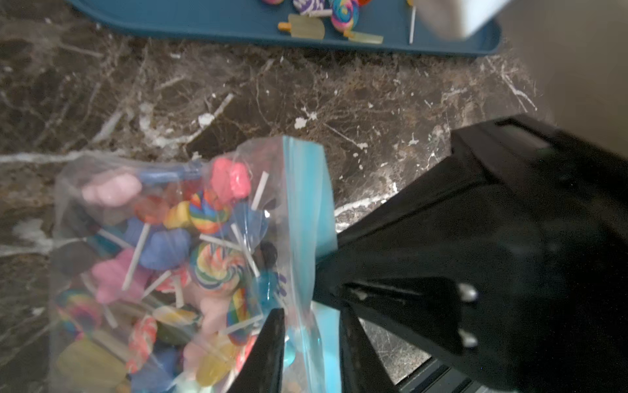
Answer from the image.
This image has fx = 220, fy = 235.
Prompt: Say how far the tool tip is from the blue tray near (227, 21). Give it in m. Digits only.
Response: 0.171

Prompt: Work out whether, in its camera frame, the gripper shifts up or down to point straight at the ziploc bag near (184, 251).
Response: up

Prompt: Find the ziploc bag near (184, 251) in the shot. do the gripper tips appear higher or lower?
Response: Lower.

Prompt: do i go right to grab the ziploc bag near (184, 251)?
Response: No.

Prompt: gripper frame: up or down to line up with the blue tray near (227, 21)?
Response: up

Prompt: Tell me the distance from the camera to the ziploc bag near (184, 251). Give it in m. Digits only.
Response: 0.111

